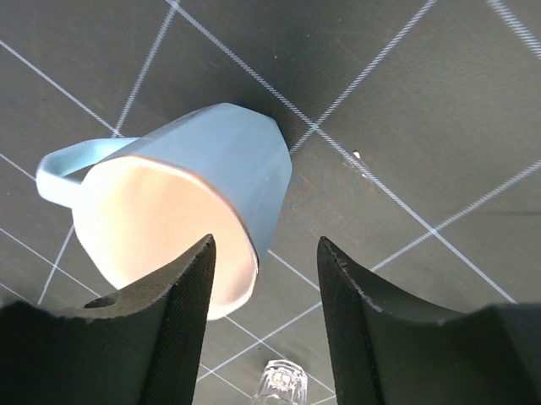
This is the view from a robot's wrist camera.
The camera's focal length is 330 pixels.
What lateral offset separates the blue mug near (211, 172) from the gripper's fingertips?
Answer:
Something like 1.9 cm left.
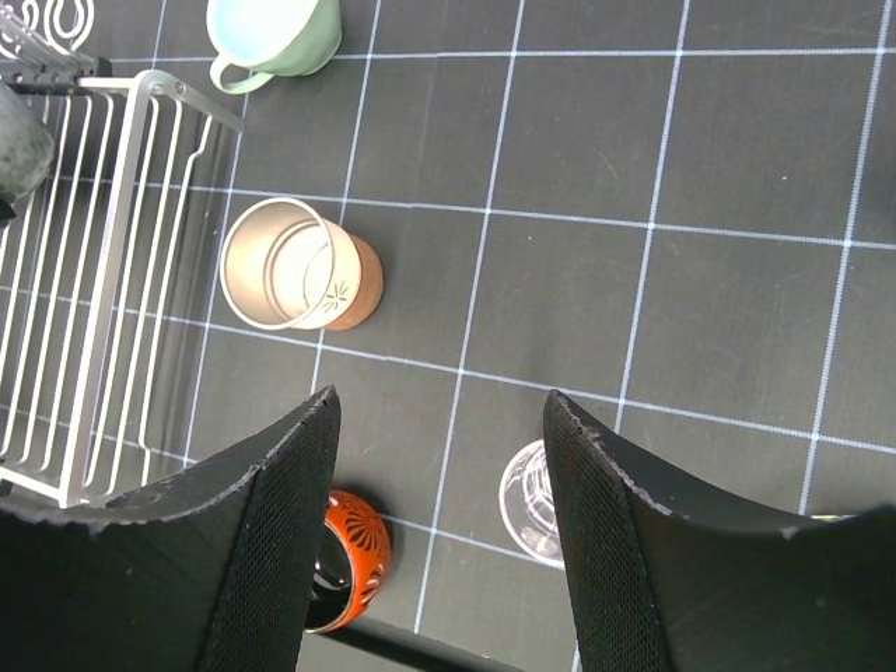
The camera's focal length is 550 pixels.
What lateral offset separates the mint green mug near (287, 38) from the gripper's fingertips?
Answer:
Something like 10.4 cm left.
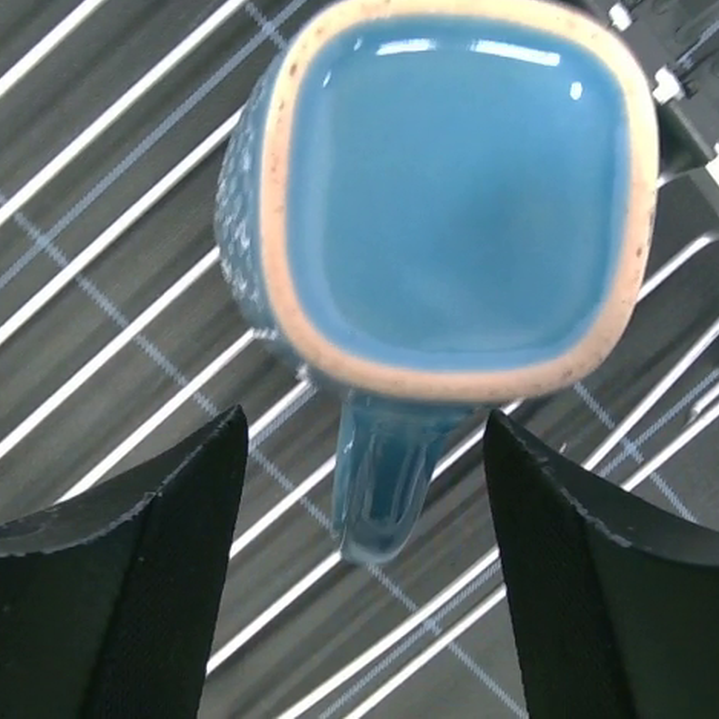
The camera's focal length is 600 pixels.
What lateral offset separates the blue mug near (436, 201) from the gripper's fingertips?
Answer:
Something like 1.1 cm right.
